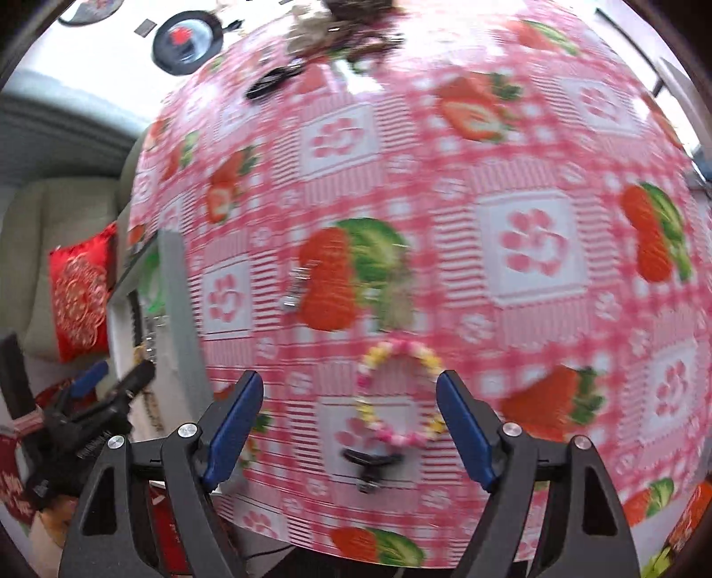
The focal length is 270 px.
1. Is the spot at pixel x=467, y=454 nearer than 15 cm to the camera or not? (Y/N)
Y
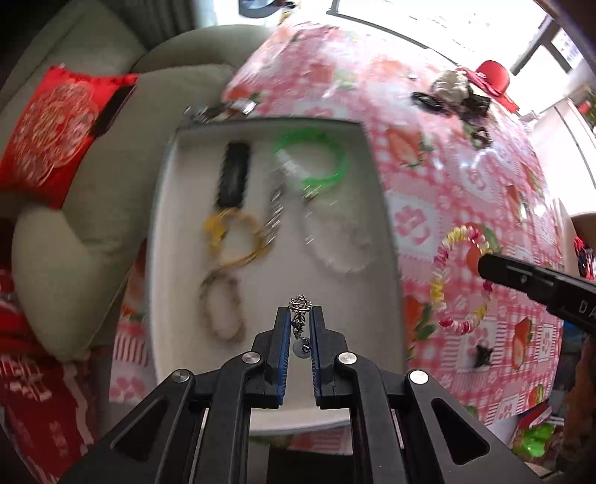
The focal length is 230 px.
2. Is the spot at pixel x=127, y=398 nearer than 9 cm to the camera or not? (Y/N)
N
